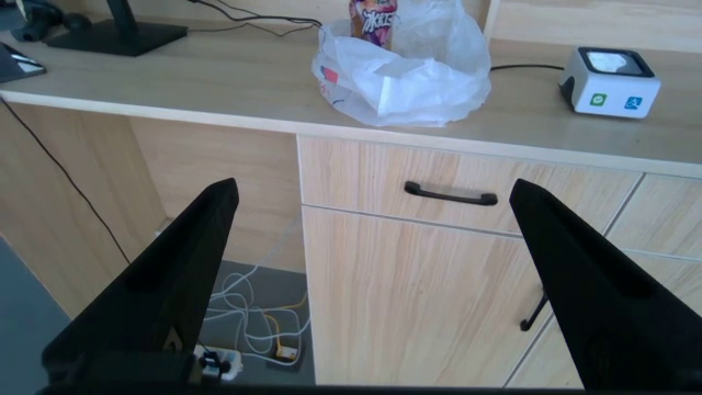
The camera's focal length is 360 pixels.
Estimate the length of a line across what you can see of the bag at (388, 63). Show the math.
True span ≈ 22.1 cm
Endpoints: (313, 63), (489, 63)
Apparent span = 489 − 313 = 176 px
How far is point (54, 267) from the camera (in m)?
0.904
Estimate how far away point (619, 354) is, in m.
0.079
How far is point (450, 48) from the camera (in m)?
0.510
